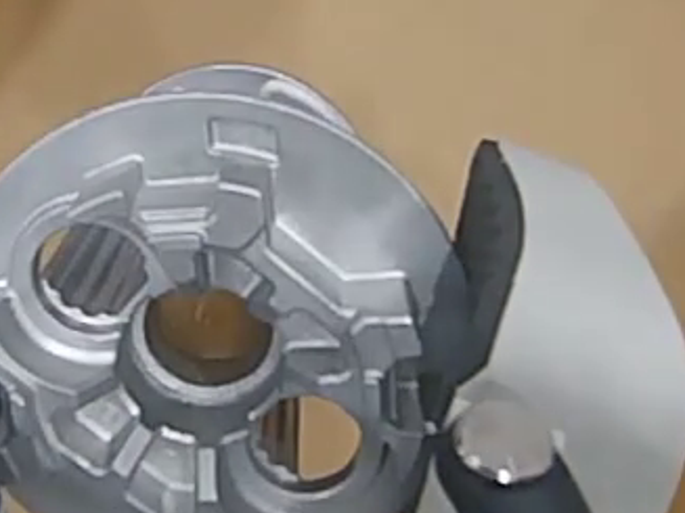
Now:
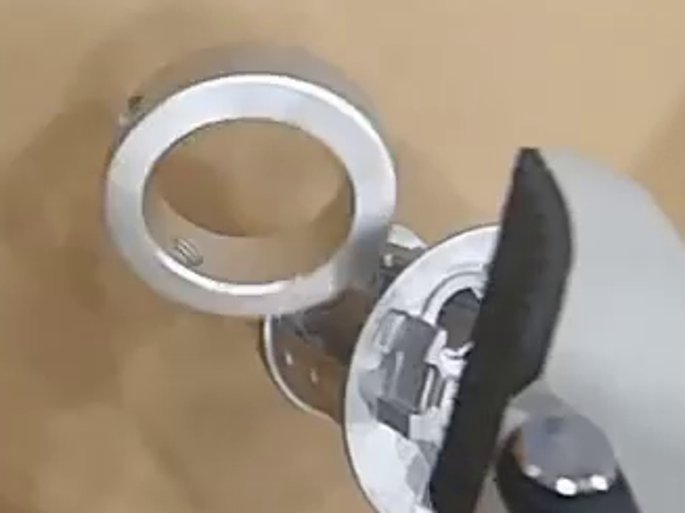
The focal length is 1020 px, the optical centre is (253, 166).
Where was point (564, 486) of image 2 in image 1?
on the gripper
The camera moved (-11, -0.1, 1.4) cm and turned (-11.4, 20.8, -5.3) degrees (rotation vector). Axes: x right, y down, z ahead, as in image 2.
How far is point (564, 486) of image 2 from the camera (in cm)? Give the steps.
Match in image 1: it moves with the camera, so can't triangulate
Depth by eye ≈ 8.2 cm
